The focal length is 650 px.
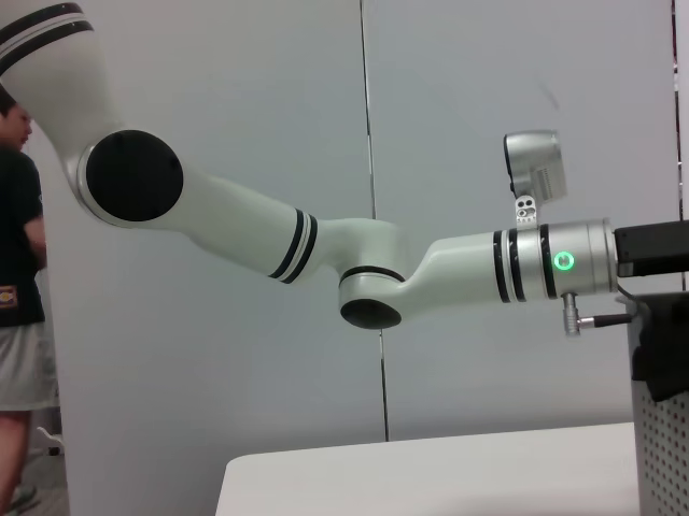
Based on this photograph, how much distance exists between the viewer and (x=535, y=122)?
34.03 inches

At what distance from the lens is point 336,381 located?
87.1 cm

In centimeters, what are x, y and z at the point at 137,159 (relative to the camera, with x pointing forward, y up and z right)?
(45.7, 7.0, -15.0)

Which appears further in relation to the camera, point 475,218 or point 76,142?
point 475,218

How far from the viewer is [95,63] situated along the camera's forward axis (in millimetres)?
450

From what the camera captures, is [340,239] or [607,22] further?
[607,22]

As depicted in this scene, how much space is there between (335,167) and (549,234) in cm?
40.5

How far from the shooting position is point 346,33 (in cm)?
83.3

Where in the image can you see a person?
(16, 270)

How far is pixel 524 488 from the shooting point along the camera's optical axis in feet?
2.281

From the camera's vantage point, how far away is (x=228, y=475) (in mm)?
757

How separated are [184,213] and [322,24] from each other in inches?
17.59

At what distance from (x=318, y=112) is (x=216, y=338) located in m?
0.321

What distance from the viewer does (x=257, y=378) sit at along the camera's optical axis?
861mm

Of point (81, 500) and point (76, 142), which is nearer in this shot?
point (76, 142)

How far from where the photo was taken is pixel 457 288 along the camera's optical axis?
0.510 meters

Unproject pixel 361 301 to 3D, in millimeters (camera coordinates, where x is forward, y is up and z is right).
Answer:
(531, -34, 8)

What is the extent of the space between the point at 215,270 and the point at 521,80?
470 millimetres
